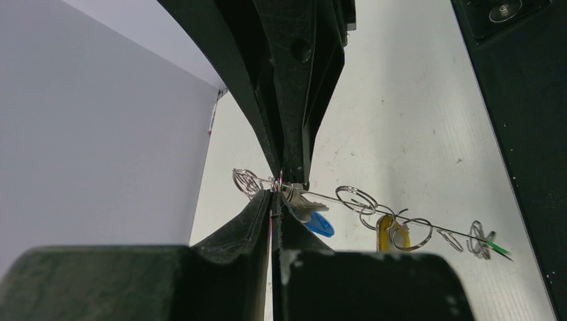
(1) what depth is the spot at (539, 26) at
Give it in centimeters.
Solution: 29.7 cm.
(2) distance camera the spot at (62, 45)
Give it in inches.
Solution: 28.7 in.
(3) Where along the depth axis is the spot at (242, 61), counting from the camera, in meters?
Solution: 0.121 m.
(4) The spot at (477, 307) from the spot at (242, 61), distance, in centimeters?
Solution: 29.1 cm.
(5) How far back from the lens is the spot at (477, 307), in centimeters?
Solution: 25.7 cm.
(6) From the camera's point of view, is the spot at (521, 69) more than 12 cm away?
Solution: Yep.
